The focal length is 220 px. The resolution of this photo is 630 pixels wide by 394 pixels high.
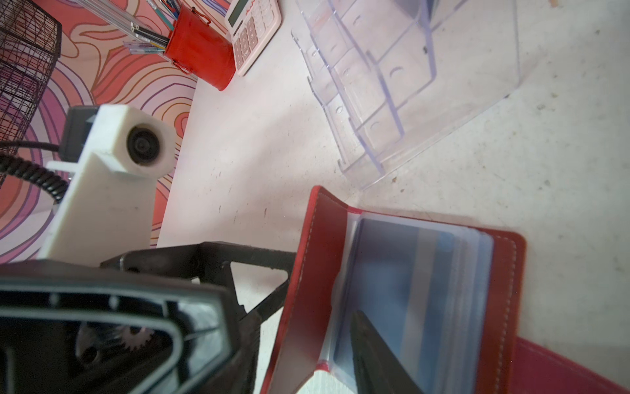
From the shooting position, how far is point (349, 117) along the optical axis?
0.19 m

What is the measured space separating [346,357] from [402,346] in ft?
0.12

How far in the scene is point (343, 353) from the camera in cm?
13.4

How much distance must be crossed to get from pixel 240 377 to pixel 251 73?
0.42 meters

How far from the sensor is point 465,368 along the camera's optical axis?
0.10 m

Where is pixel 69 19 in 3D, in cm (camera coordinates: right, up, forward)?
(-57.0, 40.9, 54.0)

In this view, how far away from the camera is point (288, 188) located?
0.760 feet

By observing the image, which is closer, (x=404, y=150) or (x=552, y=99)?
(x=552, y=99)

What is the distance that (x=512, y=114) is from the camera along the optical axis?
113 mm

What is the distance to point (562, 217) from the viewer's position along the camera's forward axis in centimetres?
9.3

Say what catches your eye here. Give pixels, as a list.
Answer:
- blue card (385, 273)

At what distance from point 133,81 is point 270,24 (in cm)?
50.3

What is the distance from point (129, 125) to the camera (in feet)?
0.37

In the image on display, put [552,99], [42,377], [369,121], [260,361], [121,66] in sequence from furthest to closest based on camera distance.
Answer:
1. [121,66]
2. [260,361]
3. [369,121]
4. [552,99]
5. [42,377]

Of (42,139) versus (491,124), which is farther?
(42,139)

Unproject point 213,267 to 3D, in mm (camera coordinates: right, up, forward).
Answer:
(-59, -44, 146)

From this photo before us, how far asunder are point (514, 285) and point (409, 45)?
0.531ft

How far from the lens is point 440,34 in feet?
0.50
